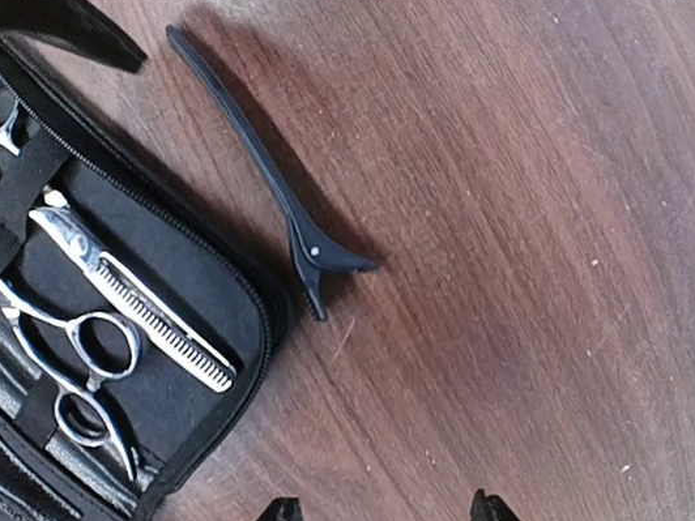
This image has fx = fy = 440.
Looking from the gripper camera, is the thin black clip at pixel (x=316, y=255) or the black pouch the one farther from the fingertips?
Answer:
black pouch
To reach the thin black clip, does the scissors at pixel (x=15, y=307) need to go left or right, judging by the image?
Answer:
right
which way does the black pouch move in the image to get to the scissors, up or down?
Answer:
up
